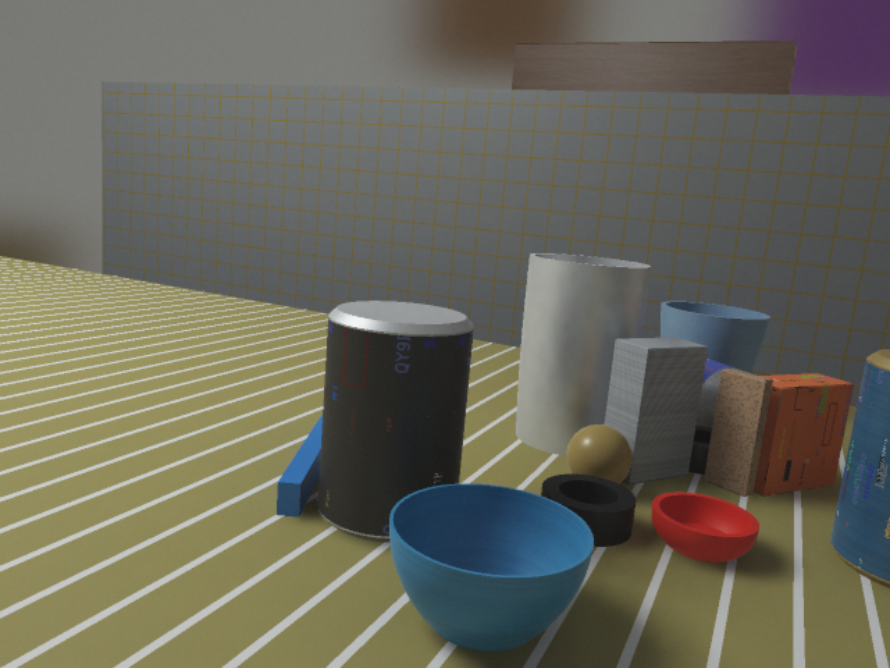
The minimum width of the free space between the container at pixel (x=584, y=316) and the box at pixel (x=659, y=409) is 0.5 inches.
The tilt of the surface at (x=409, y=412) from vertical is 0 degrees.
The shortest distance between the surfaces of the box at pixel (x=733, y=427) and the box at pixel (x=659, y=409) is 0.4 inches.
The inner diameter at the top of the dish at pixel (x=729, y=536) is 1.8 inches.
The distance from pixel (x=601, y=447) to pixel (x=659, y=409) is 2.2 inches.
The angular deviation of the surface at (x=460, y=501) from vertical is 9 degrees.
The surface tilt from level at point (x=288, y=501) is 90 degrees.
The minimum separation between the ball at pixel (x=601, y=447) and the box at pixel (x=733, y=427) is 2.4 inches.
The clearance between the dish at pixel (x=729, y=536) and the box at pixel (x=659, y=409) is 2.1 inches.
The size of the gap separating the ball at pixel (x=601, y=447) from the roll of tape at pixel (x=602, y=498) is 0.5 inches.
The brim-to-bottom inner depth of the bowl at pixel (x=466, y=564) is 1.5 inches.
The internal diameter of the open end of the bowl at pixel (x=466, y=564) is 3.1 inches.
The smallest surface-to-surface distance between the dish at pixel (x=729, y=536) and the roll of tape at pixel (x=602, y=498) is 0.3 inches.
